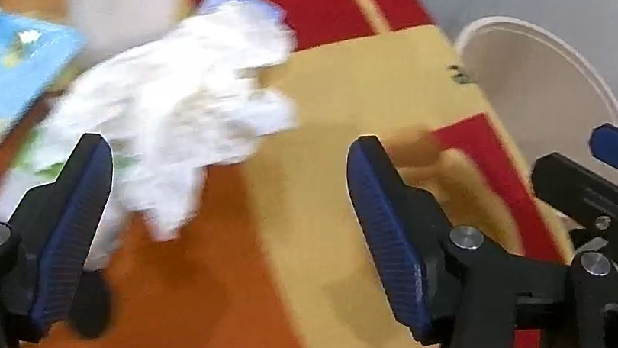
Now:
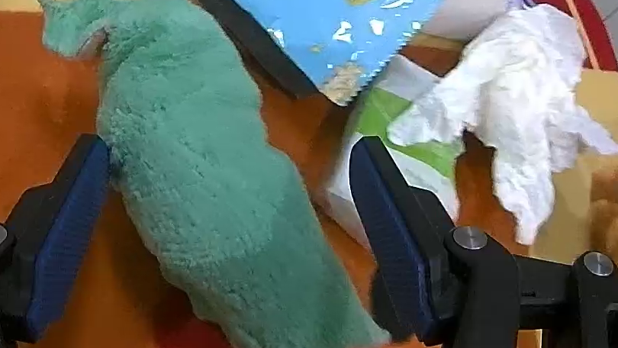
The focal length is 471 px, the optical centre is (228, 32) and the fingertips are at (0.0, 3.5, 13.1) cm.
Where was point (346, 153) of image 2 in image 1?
[5, 183]
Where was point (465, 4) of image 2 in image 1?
[123, 33]
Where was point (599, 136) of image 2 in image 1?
[271, 115]
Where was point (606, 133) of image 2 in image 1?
[286, 109]
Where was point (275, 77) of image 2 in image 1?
out of view
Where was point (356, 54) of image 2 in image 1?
out of view
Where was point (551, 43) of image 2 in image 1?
[239, 36]
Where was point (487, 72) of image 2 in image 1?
[112, 91]
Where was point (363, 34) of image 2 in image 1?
[7, 90]
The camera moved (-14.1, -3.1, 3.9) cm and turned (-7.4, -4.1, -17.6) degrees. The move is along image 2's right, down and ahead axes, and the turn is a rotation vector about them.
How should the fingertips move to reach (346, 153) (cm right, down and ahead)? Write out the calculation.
In image 1: (5, 183)
Lens distortion: too large to triangulate
Depth: about 16.0 cm
Right of the camera: about 4.2 cm
Down from the camera: about 4.3 cm
From the fingertips = (right, down, depth) - fingertips = (4.2, 4.3, 16.0) - (0.0, 3.5, 13.1) = (4.2, 0.8, 2.9) cm
Between the fingers? no
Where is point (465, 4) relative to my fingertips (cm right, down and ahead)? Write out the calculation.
In image 1: (123, 33)
Lens distortion: too large to triangulate
Depth: about 20.3 cm
Right of the camera: about 11.2 cm
Down from the camera: about -1.3 cm
From the fingertips = (right, down, depth) - fingertips = (11.2, -1.3, 20.3) - (0.0, 3.5, 13.1) = (11.2, -4.8, 7.2) cm
Between the fingers? no
